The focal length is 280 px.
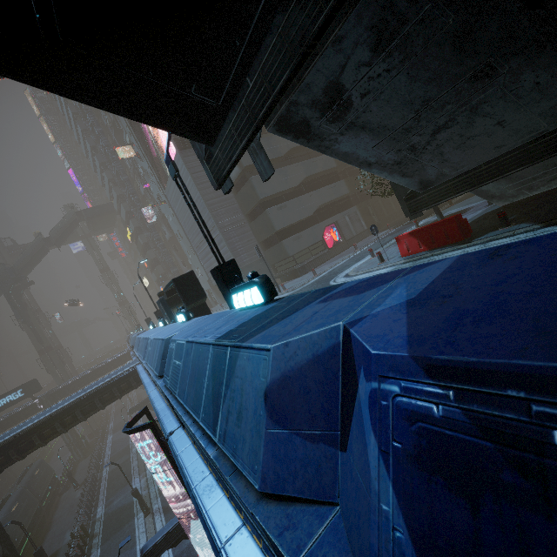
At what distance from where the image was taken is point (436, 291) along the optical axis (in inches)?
59.7

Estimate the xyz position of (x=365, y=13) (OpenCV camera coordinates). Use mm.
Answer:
(1342, -4066, 4273)

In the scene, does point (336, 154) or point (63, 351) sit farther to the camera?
point (63, 351)

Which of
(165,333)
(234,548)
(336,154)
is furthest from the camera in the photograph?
(165,333)

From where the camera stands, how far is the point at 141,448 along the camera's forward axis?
1478 inches

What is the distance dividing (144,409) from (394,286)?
1412cm

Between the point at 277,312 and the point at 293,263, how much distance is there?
72.4 ft

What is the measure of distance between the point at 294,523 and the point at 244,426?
721 millimetres

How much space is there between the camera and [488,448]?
0.79 m

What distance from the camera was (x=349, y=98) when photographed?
5797 mm

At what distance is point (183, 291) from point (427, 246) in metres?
10.7

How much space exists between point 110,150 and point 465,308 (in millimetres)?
53038

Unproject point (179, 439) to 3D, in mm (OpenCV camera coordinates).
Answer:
(-2276, 3720, 6418)

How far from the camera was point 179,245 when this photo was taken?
47625 millimetres

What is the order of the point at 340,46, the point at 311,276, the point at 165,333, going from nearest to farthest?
1. the point at 340,46
2. the point at 165,333
3. the point at 311,276

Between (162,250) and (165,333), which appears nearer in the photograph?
(165,333)

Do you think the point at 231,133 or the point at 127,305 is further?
the point at 127,305

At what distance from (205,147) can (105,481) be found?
43.0 m

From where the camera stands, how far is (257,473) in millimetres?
1870

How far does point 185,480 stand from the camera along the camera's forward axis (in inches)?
194

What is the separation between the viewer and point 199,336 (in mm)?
4363

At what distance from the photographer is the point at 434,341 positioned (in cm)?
106

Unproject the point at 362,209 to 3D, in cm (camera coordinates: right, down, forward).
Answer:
(891, -734, 2955)
